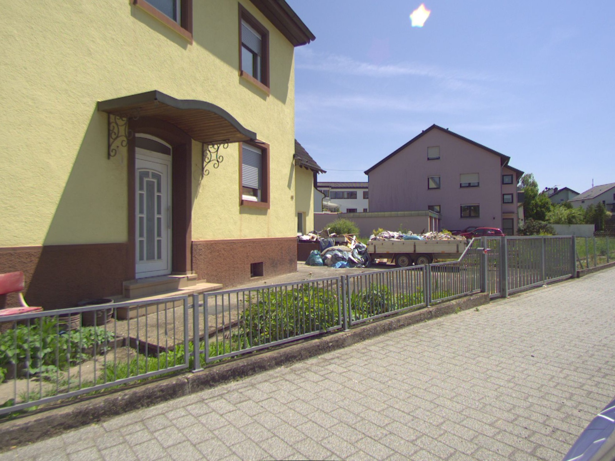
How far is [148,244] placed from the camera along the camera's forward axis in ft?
21.1

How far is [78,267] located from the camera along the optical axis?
4965 mm

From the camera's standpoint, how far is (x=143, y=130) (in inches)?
244

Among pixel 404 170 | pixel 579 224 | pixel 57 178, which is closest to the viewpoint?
pixel 57 178

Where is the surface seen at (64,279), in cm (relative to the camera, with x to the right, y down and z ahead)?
(-306, 59, 477)

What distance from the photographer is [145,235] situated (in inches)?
252

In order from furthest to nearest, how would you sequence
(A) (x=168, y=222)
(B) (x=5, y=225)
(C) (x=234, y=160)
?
(C) (x=234, y=160), (A) (x=168, y=222), (B) (x=5, y=225)

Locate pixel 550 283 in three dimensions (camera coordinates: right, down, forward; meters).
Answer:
(6.30, 1.33, 10.01)

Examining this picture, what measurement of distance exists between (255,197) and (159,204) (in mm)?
3074

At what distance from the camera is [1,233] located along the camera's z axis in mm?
4200

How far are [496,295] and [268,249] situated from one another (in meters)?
5.20

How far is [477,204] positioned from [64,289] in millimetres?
41438

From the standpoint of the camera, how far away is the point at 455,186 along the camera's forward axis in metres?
37.2

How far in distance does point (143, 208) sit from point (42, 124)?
2.04 metres

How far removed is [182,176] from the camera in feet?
22.6

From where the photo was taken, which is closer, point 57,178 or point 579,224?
point 57,178

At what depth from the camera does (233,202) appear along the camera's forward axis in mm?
8251

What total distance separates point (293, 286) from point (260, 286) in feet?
2.33

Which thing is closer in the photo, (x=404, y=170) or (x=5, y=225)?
(x=5, y=225)

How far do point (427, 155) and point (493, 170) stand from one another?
6.24 meters

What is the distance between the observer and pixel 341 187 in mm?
71081

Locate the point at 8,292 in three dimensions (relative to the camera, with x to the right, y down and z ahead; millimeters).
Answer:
(-3266, 648, 4133)

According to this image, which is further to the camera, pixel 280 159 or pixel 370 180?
pixel 370 180
